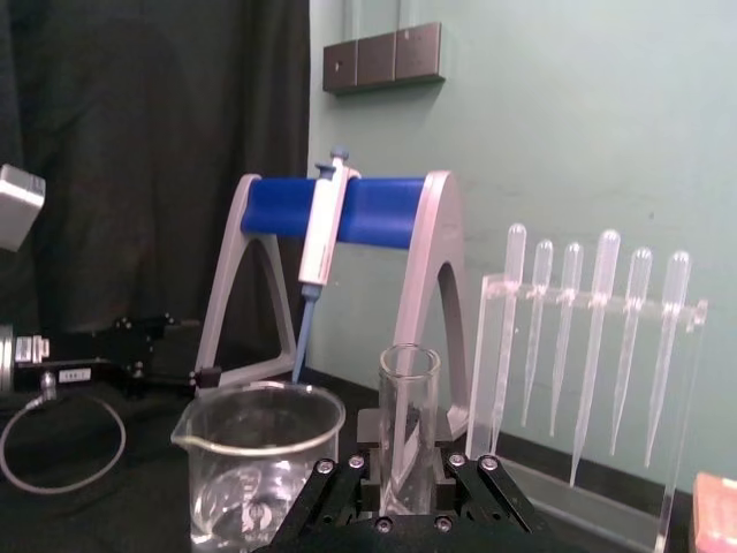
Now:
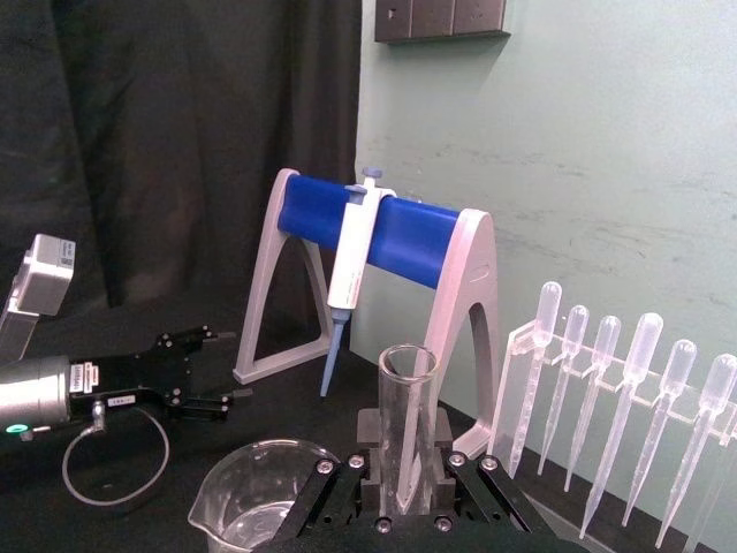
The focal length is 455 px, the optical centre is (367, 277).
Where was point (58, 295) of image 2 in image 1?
[23, 223]
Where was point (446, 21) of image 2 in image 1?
[388, 68]
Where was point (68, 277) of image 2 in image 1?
[37, 205]
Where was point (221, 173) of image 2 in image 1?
[173, 206]
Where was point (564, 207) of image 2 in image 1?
[506, 225]
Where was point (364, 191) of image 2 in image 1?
[333, 169]
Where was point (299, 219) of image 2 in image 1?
[264, 216]
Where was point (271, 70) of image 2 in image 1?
[225, 112]
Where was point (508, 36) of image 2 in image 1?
[443, 81]
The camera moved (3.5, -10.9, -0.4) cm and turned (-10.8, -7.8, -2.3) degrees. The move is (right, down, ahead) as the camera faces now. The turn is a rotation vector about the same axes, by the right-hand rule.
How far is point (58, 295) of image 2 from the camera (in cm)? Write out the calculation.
Match in image 1: (23, 223)
Lens distortion: small
Corrected for the turn = (23, 223) rotated by (10.8, 7.8, 2.3) degrees = (104, 130)
Parallax in y = 130 - 295 = -165 px
Pixels from centre = 130 - 277 = -147 px
Depth = (focal length * move down - pixels from centre * move ahead) / parallax = (455 * (-10.9) - (-147) * (-0.4)) / (-165) = (-4959.5 - 58.8) / (-165) = -5018.3 / (-165) = 30.4 cm
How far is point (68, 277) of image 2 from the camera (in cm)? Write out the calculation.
Match in image 1: (37, 205)
Lens distortion: small
Corrected for the turn = (37, 205) rotated by (10.8, 7.8, 2.3) degrees = (115, 112)
Parallax in y = 112 - 277 = -165 px
Pixels from centre = 112 - 277 = -165 px
Depth = (focal length * move down - pixels from centre * move ahead) / parallax = (455 * (-10.9) - (-165) * (-0.4)) / (-165) = (-4959.5 - 66) / (-165) = -5025.5 / (-165) = 30.5 cm
